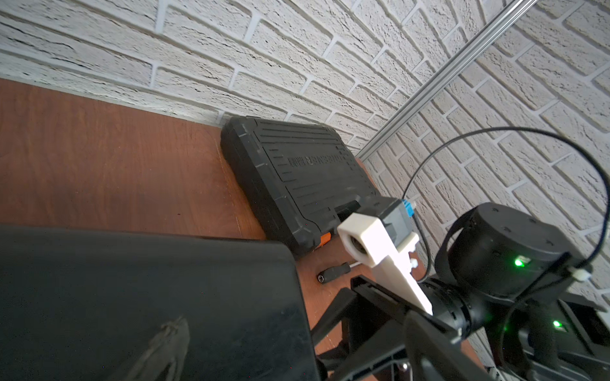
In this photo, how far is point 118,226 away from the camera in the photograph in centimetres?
26.9

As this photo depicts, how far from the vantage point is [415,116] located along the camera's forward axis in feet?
2.516

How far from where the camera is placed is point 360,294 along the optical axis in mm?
194

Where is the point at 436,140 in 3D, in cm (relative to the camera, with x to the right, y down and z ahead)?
(42.2, -15.0, 72.2)

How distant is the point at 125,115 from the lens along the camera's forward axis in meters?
0.363

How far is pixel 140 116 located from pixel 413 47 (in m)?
0.637

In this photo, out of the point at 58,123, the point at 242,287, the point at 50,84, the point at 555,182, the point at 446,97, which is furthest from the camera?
the point at 446,97

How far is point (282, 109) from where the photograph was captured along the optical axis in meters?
0.557

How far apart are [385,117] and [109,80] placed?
738mm

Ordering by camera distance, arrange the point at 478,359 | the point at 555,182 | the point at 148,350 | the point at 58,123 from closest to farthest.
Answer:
the point at 148,350 → the point at 58,123 → the point at 555,182 → the point at 478,359

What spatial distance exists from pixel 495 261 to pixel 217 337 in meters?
0.214

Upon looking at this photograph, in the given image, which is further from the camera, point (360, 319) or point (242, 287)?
point (360, 319)

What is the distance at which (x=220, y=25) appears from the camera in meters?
0.364

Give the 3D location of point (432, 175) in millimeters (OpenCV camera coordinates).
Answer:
(415, -44, 727)

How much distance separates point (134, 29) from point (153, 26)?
2.7cm

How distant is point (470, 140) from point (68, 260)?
2.736ft

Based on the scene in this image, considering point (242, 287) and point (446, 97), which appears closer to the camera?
point (242, 287)

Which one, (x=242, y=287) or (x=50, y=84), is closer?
(x=242, y=287)

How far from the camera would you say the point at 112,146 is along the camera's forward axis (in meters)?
0.323

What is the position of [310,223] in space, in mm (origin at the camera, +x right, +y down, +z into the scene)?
(9, 53, 361)

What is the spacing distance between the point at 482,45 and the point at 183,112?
0.790m

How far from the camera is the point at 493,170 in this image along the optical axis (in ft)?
2.031

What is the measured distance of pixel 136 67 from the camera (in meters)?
0.359
